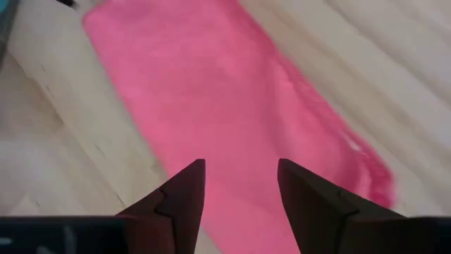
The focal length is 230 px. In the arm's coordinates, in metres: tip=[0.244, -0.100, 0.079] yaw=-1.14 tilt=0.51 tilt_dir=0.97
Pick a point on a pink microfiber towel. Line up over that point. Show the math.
Pink microfiber towel: pixel (226, 106)
Spot straight below the gripper: (264, 158)
Offset right in the picture ≈ -0.032 m
Offset up in the picture ≈ 0.043 m
Picture right, in the arm's axes = (cos(yaw), sin(yaw)) = (cos(-1.14), sin(-1.14)) = (0.418, -0.909)
Picture up, in the arm's axes = (-sin(yaw), cos(yaw)) = (0.909, 0.418)
Move = offset right · picture right + offset up · picture up = -0.032 · (0.418, -0.909) + 0.043 · (0.909, 0.418) = (0.026, 0.047) m
Target = tip + move = (0.244, -0.100) + (0.026, 0.047) = (0.270, -0.053) m
Length of the move = √(0.026² + 0.047²) = 0.054 m
Lined up before the move (within 0.02 m)? 0.054 ≥ 0.02, so no
